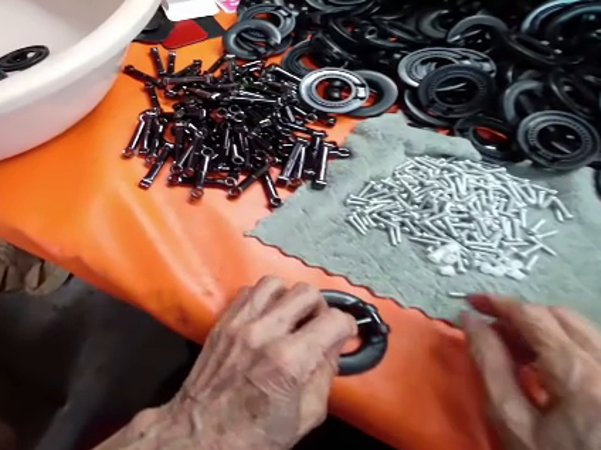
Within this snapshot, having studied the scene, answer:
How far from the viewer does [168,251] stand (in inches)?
12.73

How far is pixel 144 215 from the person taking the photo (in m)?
0.330

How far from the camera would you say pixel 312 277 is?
0.339 metres

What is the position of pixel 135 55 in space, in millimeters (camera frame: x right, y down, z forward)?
(-157, -219, 390)

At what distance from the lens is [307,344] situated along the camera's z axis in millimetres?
259

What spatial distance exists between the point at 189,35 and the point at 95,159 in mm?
219

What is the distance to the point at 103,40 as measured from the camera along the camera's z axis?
8.56 inches

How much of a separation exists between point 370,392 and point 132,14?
0.329 m

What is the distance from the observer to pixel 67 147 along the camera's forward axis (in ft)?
1.094

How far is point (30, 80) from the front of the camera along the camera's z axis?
0.645 ft

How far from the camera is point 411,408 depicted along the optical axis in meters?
0.324

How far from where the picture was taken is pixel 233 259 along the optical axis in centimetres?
33.2

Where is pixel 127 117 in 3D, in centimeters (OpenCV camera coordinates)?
(-14.6, -11.8, 35.7)

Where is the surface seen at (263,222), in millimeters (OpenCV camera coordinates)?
(-27, -1, 347)
